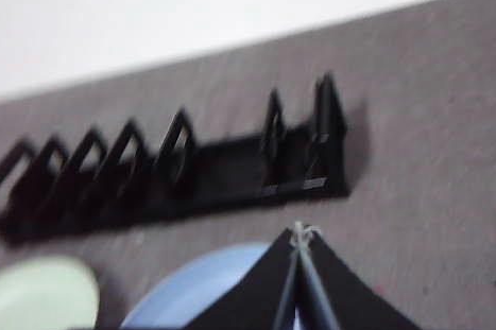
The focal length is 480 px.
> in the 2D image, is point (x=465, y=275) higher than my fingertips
No.
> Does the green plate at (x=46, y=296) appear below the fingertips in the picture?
Yes.
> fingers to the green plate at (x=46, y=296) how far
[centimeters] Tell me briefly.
The green plate is 44 centimetres away.
